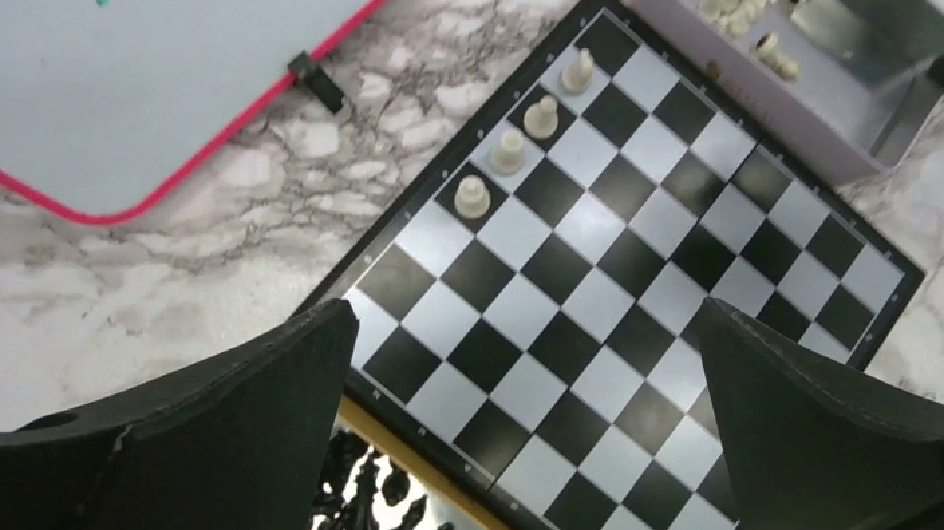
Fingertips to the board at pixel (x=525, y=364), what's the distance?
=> Around 0.184 metres to the board at pixel (x=525, y=364).
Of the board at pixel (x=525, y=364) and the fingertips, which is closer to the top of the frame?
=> The fingertips are nearer the top of the frame than the board at pixel (x=525, y=364).
